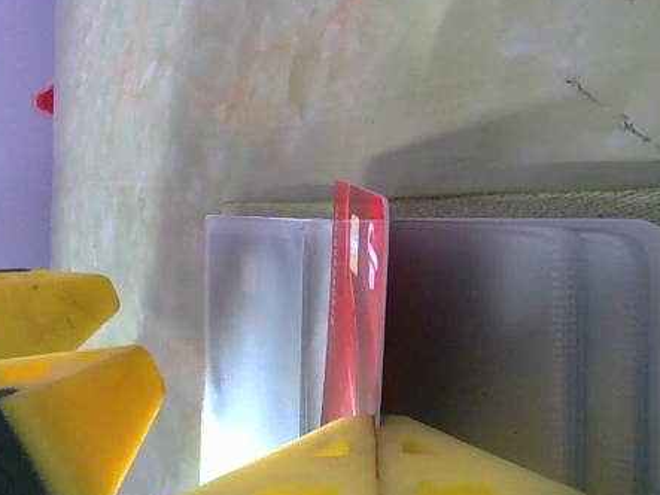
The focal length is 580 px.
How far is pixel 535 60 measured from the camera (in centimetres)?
9.7

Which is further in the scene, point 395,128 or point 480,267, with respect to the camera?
point 395,128

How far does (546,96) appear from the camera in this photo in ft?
0.312

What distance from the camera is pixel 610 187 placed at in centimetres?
8.5

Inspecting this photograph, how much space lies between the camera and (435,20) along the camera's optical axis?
4.60 inches

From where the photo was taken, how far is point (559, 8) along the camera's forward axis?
92mm

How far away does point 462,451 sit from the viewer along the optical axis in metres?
0.078

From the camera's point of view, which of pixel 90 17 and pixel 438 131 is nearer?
pixel 438 131

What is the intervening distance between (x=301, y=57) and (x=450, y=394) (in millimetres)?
102

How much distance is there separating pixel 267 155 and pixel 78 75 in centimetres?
32.8

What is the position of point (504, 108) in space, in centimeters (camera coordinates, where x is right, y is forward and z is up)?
(3.2, 10.3, 2.5)

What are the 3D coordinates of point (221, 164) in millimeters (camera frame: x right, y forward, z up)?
(-39, 211, 30)

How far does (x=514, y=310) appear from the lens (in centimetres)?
10.0

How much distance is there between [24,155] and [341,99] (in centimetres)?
55.8

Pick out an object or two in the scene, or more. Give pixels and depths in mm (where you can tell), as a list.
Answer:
- open card holder (616, 361): 85 mm
- clear sleeve (258, 339)
- red card (362, 294)

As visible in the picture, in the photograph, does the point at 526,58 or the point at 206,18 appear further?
the point at 206,18

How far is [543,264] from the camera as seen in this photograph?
0.095 metres

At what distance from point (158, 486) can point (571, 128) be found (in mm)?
254
